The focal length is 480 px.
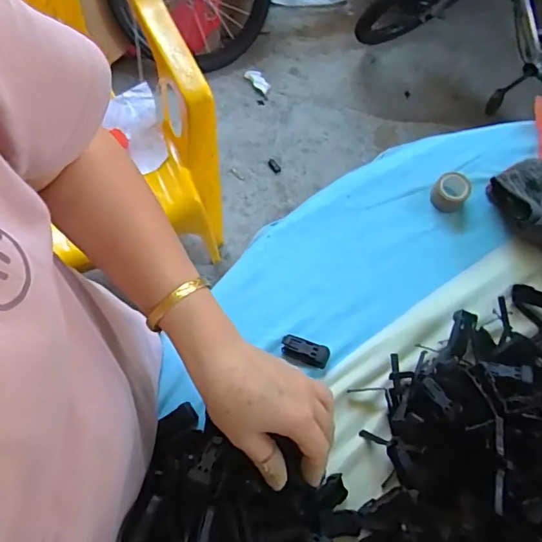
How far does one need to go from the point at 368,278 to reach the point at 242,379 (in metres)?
0.24

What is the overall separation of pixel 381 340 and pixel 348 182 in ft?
0.60

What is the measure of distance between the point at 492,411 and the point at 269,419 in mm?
209

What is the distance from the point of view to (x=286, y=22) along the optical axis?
5.886 ft

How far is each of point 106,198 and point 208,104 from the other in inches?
23.35

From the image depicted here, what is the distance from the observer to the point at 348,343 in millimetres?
492

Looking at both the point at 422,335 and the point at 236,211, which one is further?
the point at 236,211

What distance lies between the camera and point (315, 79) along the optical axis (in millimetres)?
1684

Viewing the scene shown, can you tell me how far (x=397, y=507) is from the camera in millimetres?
430

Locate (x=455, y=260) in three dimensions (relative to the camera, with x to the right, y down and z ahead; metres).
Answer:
(0.203, -0.011, 0.531)

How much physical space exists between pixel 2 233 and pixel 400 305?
404 millimetres

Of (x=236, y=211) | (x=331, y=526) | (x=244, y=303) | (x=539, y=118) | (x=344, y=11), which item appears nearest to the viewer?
(x=331, y=526)

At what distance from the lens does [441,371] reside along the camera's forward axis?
0.45 meters

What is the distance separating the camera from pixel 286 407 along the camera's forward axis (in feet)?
1.09

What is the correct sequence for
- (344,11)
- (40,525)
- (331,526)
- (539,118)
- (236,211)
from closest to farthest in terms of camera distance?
(40,525) → (331,526) → (539,118) → (236,211) → (344,11)

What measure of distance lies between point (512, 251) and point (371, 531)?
1.070ft

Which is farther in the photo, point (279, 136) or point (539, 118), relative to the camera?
point (279, 136)

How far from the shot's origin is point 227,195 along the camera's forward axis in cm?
149.0

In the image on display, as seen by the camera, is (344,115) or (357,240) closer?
(357,240)

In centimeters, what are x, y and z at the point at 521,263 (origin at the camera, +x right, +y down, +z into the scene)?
(27.5, -0.8, 52.9)

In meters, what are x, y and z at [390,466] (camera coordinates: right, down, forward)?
(0.113, 0.185, 0.456)

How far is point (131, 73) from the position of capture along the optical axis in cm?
168.9

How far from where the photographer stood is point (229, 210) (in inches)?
58.43
